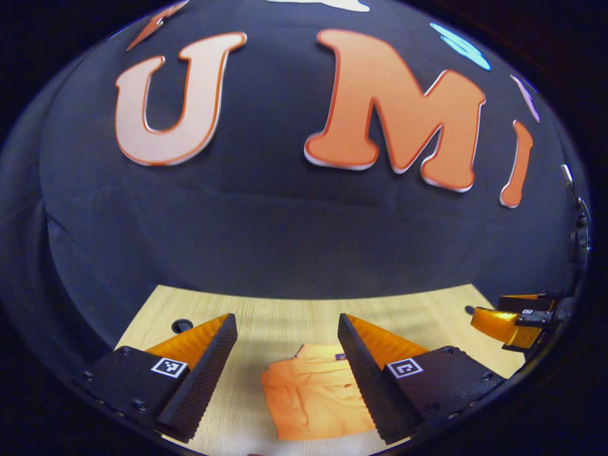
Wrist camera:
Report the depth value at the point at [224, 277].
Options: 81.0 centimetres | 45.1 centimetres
45.1 centimetres
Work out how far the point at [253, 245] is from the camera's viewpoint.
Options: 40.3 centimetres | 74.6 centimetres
40.3 centimetres
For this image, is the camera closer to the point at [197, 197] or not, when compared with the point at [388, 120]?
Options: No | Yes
No
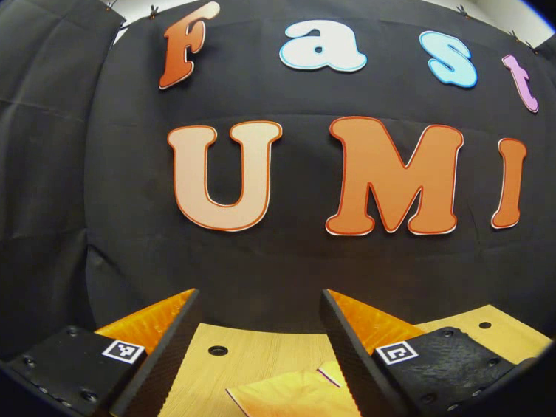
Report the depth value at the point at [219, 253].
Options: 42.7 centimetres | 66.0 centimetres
66.0 centimetres
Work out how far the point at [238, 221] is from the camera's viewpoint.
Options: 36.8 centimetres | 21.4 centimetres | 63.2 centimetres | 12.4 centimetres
63.2 centimetres
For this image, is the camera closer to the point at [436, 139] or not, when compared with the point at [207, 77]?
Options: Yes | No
Yes
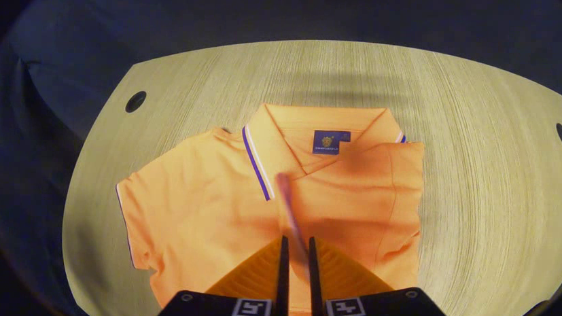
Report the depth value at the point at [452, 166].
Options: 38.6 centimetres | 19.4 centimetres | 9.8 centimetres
19.4 centimetres
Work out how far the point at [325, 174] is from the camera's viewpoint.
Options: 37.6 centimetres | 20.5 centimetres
20.5 centimetres
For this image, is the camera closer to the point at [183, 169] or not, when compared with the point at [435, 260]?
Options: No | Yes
No
